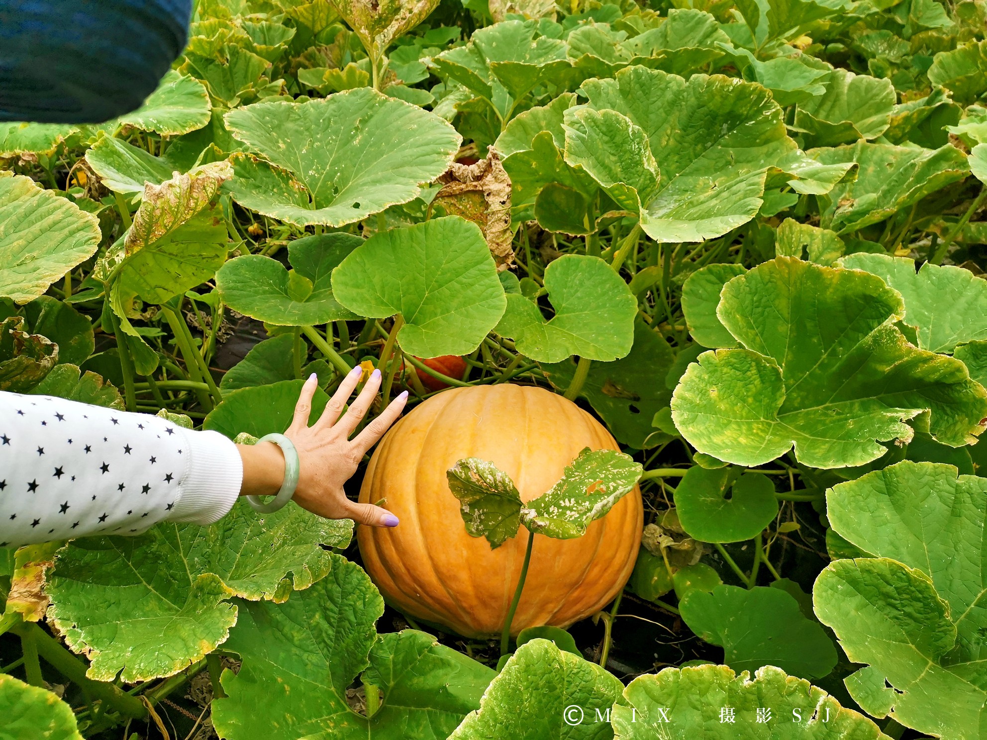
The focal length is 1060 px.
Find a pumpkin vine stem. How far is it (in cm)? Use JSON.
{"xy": [516, 595], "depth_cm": 108.4}
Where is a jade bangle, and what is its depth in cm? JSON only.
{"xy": [288, 476], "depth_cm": 99.7}
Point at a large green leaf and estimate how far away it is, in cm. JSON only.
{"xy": [180, 587], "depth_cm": 101.9}
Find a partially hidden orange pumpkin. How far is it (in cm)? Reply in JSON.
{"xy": [467, 561], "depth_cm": 116.6}
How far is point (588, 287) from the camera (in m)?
1.237
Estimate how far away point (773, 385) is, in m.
1.108
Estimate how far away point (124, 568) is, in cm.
101.4
